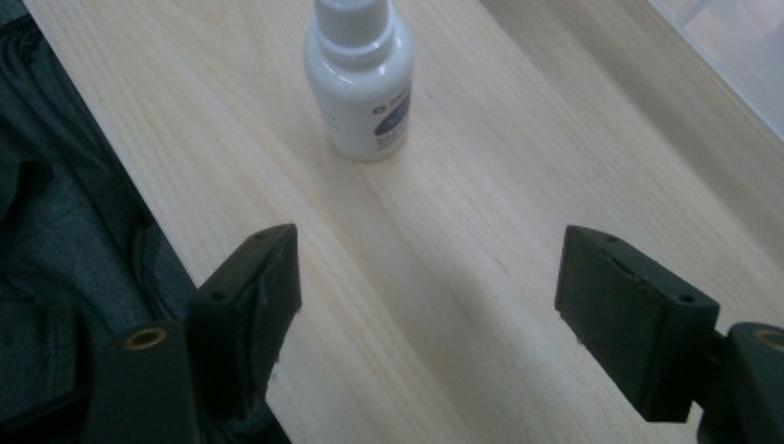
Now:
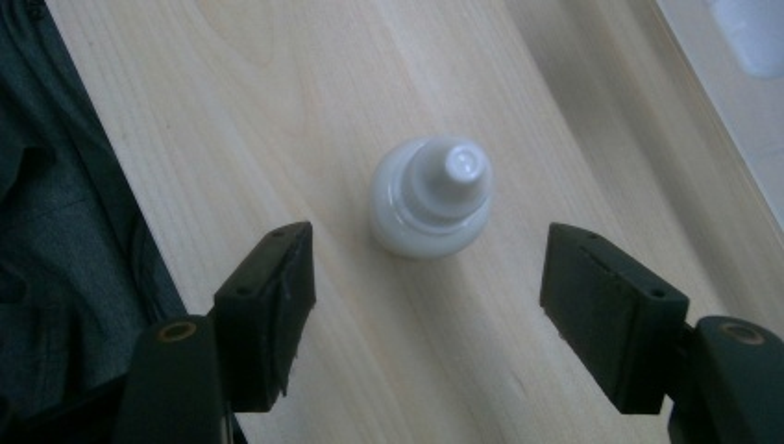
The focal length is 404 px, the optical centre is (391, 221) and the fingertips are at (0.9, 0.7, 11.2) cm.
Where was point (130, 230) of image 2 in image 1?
[129, 236]
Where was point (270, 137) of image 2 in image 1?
[231, 80]
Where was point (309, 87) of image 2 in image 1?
[260, 33]
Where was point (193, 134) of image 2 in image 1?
[161, 89]
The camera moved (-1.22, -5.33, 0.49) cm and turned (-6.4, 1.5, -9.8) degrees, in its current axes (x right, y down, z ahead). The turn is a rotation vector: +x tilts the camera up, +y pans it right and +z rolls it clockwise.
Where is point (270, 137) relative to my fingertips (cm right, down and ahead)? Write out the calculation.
In image 1: (231, 80)
Lens distortion: small
With the camera's turn undone = (231, 80) rotated by (6.4, -1.5, 9.8) degrees = (242, -3)
Shift in y = -3 - 137 = -140 px
Pixels from centre = -3 - 221 = -224 px
Depth = (focal length × move down - pixels from centre × move ahead) / shift = (404 × (-5.33) - (-224) × 0.49) / (-140) = (-2153.32 - (-109.76)) / (-140) = -2043.56 / (-140) = 14.6 cm
Right of the camera = (x - centre x) × depth / focal length = (270 - 391) × 14.6 / 404 = -4.4 cm
Down from the camera = (y - centre y) × depth / focal length = (137 - 221) × 14.6 / 404 = -3.0 cm
Offset = (right, down, depth) - fingertips = (-4.4, -3.0, 14.6) - (0.9, 0.7, 11.2) = (-5.3, -3.7, 3.4) cm
Would closing now pinch that exact spot? no
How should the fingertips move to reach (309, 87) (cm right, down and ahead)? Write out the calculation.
In image 1: (260, 33)
Lens distortion: small
With the camera's turn undone = (260, 33) rotated by (6.4, -1.5, 9.8) degrees = (280, -49)
Shift in y = -49 - 87 = -136 px
Pixels from centre = -49 - 221 = -270 px
Depth = (focal length × move down - pixels from centre × move ahead) / shift = (404 × (-5.33) - (-270) × 0.49) / (-136) = (-2153.32 - (-132.3)) / (-136) = -2021.02 / (-136) = 14.9 cm
Right of the camera = (x - centre x) × depth / focal length = (309 - 391) × 14.9 / 404 = -3.0 cm
Down from the camera = (y - centre y) × depth / focal length = (87 - 221) × 14.9 / 404 = -4.9 cm
Offset = (right, down, depth) - fingertips = (-3.0, -4.9, 14.9) - (0.9, 0.7, 11.2) = (-3.9, -5.6, 3.7) cm
Would closing now pinch that exact spot? no
